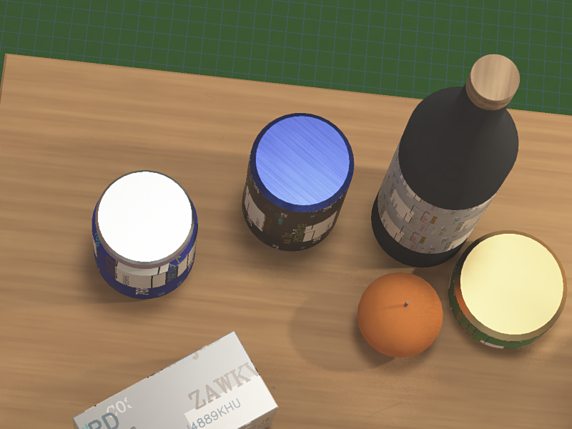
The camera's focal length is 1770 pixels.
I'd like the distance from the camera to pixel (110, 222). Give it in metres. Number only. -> 1.24
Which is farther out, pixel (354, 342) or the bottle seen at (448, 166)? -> pixel (354, 342)
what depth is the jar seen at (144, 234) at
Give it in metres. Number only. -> 1.24
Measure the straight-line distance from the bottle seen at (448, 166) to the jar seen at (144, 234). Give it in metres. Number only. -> 0.23
